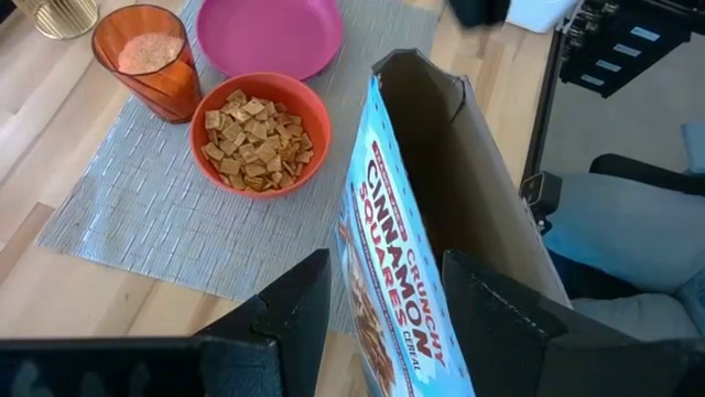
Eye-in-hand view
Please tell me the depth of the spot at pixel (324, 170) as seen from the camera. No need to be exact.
46 centimetres

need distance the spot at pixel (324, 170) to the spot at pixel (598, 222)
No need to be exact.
59 centimetres

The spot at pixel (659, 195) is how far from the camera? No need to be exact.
72 centimetres

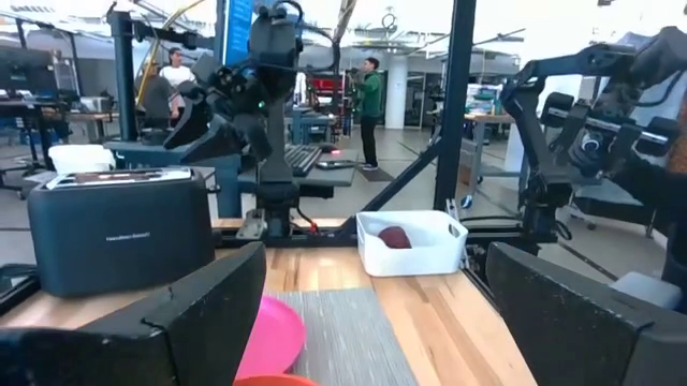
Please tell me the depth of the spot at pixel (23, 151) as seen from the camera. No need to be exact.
395 centimetres

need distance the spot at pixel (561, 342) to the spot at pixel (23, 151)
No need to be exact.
543 centimetres

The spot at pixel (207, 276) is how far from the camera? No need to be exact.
8 centimetres

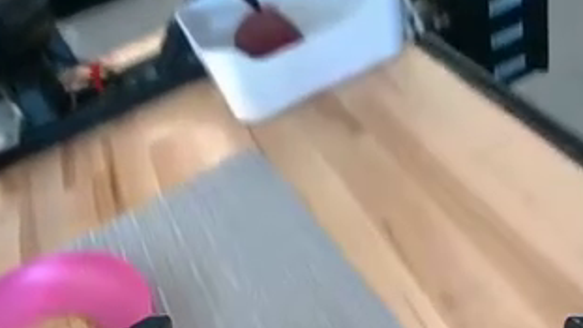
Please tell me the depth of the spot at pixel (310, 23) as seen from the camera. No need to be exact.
67 centimetres

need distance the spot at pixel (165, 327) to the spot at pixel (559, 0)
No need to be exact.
225 centimetres

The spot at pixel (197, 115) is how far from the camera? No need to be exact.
62 centimetres

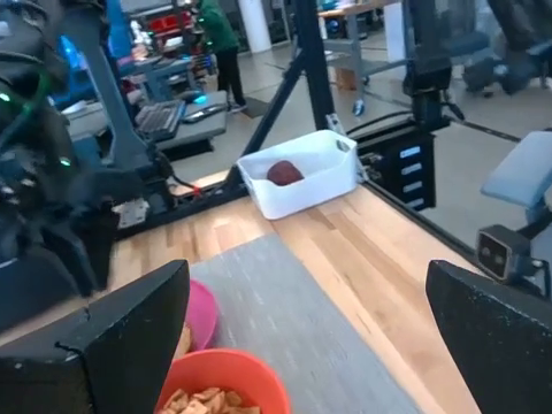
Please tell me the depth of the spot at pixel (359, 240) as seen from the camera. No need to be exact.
53 centimetres

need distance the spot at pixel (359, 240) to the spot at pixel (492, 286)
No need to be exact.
45 centimetres

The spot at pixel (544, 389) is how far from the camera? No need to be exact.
7 centimetres

